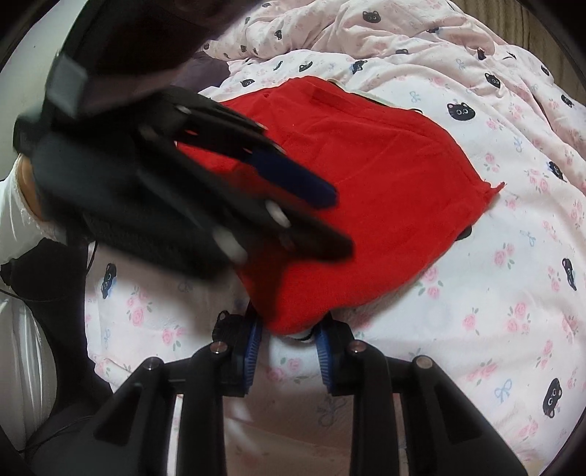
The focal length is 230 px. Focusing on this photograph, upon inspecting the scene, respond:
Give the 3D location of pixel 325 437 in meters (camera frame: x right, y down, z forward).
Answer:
(0.019, 0.095, 0.081)

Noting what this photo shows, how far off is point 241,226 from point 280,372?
0.080 meters

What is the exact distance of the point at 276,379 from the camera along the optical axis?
0.104m

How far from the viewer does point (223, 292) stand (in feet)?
0.452

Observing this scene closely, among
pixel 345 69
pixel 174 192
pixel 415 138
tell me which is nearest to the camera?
pixel 174 192

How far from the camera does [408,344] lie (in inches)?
3.86

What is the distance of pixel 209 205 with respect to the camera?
73mm

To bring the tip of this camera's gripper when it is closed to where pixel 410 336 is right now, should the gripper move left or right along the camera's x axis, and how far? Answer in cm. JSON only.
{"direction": "right", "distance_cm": 6.5}

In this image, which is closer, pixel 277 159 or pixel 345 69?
pixel 277 159

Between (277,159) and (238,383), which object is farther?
(277,159)

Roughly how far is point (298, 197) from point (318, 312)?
77 millimetres

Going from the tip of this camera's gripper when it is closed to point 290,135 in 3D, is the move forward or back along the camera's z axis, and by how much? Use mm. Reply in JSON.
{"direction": "forward", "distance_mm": 70}

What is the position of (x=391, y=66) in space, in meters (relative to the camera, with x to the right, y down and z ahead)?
(0.139, -0.239, 0.202)

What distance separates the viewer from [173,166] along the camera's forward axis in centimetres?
6.8

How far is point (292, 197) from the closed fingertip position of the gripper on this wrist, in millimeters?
73

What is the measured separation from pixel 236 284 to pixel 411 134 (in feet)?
0.595

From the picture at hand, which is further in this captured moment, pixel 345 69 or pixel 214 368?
pixel 345 69

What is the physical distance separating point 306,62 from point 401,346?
1.472 ft

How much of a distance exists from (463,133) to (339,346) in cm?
22.7

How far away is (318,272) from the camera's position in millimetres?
115

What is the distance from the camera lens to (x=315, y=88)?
23.3cm

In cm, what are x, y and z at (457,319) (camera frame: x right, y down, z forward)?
(9.9, 4.2, 9.8)

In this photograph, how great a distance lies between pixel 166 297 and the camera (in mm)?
143

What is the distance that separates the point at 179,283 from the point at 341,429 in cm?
13.9

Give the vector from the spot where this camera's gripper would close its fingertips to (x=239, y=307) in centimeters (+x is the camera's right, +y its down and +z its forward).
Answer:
(-3.0, 0.1, 0.2)

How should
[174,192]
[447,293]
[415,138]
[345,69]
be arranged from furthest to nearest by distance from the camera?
[345,69] > [415,138] > [447,293] > [174,192]

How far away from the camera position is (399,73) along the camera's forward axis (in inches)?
7.71
